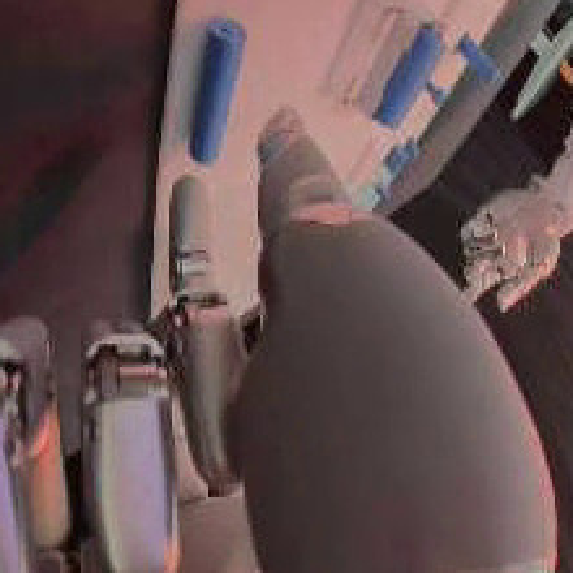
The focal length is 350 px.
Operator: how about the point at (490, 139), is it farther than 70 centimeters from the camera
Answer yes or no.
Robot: Yes.
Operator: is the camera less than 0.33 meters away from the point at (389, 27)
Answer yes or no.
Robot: Yes.
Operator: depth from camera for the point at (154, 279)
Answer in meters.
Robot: Roughly 0.228 meters from the viewpoint.
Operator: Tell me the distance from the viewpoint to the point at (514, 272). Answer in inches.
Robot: I'd say 15.0 inches.
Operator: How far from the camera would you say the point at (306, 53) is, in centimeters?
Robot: The camera is 16.8 centimeters from the point at (306, 53).
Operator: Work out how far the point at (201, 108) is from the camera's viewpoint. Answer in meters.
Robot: I'd say 0.136 meters.
